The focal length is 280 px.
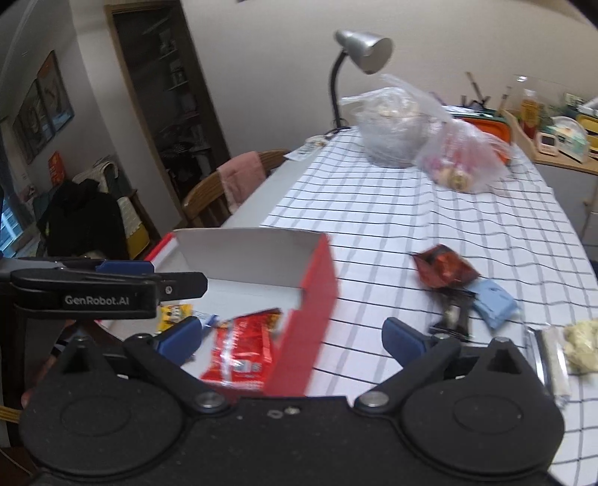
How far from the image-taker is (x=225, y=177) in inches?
35.30

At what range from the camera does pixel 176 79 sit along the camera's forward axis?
248.6 cm

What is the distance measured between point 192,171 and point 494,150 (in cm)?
347.6

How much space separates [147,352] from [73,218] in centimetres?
185.7

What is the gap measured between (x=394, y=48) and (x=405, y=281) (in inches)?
34.79

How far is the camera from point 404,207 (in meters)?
0.53

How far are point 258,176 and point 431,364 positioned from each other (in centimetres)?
93.7

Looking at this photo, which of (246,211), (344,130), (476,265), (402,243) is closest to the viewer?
(476,265)

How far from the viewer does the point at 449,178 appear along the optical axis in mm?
534

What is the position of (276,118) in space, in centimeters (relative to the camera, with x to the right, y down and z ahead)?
(-7.7, -59.8, 112.5)

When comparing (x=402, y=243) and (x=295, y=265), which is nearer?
(x=295, y=265)

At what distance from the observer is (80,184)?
146.8 cm

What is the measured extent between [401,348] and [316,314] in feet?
0.68

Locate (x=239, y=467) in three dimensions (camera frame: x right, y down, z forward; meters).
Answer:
(-0.010, 0.037, 0.037)

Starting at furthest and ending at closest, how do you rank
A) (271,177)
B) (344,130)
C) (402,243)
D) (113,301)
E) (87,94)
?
(87,94) > (344,130) > (271,177) > (402,243) > (113,301)

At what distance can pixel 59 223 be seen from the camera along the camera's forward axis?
1.29 metres

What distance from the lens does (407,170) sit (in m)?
0.65

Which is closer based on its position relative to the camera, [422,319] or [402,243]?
[422,319]

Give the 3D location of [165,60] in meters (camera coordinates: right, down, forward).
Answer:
(-1.486, -2.245, 2.397)

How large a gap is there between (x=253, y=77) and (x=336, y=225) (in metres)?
0.90

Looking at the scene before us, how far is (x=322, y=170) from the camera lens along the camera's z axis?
748mm

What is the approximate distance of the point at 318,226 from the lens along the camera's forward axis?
21.56 inches

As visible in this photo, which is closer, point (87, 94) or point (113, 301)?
point (113, 301)
